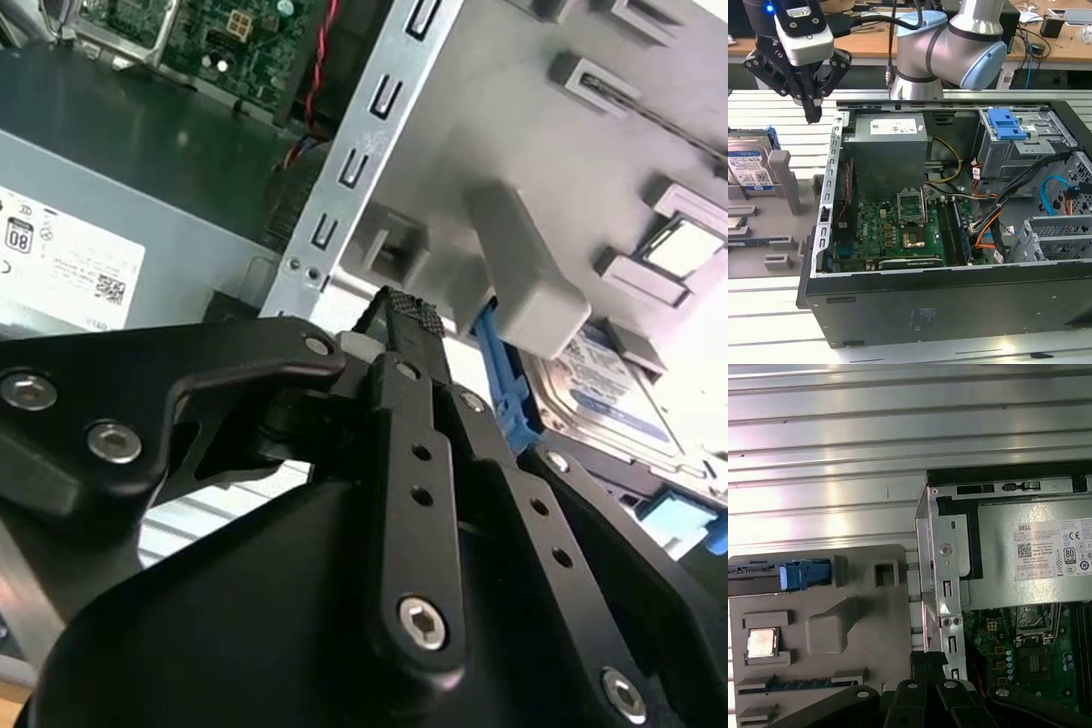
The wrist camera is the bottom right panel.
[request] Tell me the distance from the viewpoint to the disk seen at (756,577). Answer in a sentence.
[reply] The disk seen at (756,577) lies at roughly 21.9 centimetres from the camera.
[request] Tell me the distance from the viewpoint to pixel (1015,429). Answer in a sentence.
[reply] Pixel (1015,429) lies at roughly 39.5 centimetres from the camera.
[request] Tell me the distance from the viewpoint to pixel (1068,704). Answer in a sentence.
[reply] Pixel (1068,704) lies at roughly 35.8 centimetres from the camera.
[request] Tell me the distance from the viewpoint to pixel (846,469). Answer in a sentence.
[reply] Pixel (846,469) lies at roughly 38.4 centimetres from the camera.
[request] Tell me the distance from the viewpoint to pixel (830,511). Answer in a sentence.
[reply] Pixel (830,511) lies at roughly 38.0 centimetres from the camera.
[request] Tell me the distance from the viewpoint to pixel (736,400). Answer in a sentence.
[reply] Pixel (736,400) lies at roughly 38.5 centimetres from the camera.
